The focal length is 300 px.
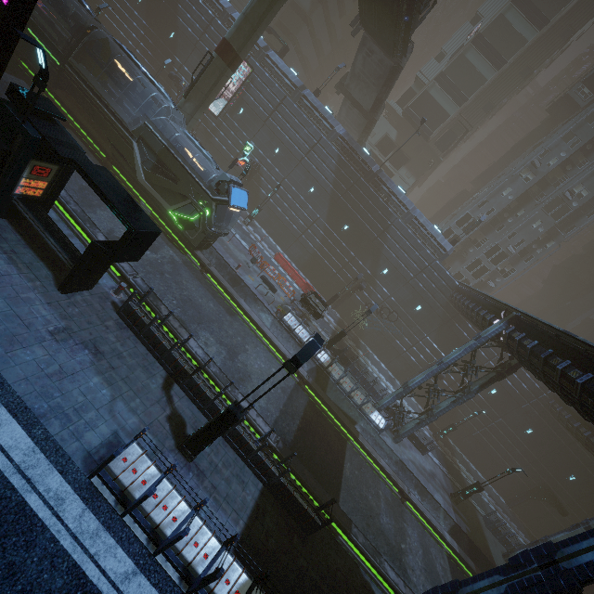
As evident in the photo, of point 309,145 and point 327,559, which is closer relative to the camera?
point 327,559

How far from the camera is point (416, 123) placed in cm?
4444

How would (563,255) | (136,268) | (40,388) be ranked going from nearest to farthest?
1. (40,388)
2. (136,268)
3. (563,255)

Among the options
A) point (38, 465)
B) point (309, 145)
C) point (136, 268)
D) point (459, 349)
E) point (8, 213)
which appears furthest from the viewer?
point (309, 145)

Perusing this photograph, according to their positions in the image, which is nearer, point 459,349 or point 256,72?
point 459,349

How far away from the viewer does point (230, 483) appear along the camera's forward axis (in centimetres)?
991

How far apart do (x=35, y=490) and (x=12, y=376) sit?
112 inches

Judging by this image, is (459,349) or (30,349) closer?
(30,349)

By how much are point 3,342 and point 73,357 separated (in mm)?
1616

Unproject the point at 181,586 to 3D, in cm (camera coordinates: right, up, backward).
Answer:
(-276, -691, -709)

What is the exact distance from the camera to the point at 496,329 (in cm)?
1920

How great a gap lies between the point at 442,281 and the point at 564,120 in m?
39.5

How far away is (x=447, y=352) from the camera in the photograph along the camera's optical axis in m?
33.1

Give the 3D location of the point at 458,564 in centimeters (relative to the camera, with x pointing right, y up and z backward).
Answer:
(1036, -1723, -1911)

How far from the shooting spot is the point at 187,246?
65.4 ft

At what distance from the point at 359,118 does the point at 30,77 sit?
102ft

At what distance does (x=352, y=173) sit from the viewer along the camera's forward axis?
32031 millimetres

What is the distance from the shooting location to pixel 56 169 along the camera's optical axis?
10273 millimetres

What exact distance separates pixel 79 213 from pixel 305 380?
15518 millimetres

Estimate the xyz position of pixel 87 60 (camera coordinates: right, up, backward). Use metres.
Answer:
(-13.93, 15.72, -19.77)

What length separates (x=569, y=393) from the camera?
40.8 ft

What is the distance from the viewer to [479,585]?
860 cm

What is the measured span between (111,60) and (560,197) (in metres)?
50.9
